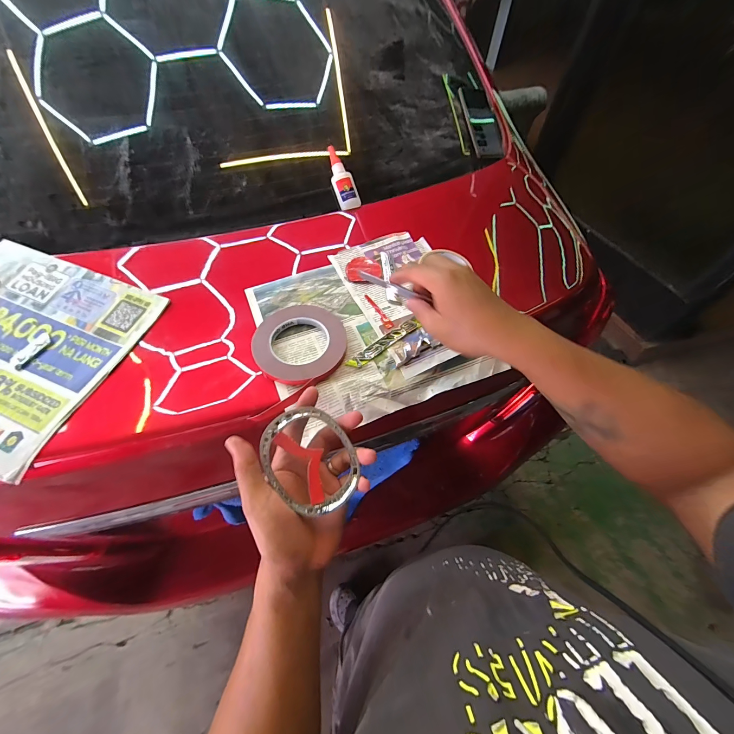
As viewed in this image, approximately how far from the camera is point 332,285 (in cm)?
50.4

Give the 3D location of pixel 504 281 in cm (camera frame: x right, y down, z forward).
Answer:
(75.3, -47.1, 173.7)

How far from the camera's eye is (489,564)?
36.9cm

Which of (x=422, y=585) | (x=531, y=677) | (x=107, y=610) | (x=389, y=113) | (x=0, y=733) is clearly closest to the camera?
(x=531, y=677)

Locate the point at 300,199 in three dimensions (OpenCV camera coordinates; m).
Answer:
(-0.124, -0.311, 0.588)

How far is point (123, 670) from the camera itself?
114.6 centimetres

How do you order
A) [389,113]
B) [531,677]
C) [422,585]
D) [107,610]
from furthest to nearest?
[107,610] > [389,113] > [422,585] > [531,677]

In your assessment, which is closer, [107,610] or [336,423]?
[336,423]

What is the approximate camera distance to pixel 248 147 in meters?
0.577

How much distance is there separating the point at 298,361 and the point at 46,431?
0.303 metres

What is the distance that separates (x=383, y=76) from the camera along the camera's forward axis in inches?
25.96

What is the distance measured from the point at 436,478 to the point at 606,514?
761 millimetres

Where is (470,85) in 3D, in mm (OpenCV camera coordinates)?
(244, -663, 746)

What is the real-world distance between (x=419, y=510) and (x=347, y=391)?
1113 mm

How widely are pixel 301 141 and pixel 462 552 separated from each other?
730mm

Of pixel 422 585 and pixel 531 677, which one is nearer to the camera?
pixel 531 677

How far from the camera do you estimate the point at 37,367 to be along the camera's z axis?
1.380ft

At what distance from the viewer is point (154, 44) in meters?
0.569

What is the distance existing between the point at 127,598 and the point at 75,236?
2.559 ft

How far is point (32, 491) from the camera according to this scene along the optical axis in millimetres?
781

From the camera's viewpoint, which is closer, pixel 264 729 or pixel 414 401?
pixel 264 729

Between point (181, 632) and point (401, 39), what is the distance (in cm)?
187.7

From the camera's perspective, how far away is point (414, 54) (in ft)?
2.237
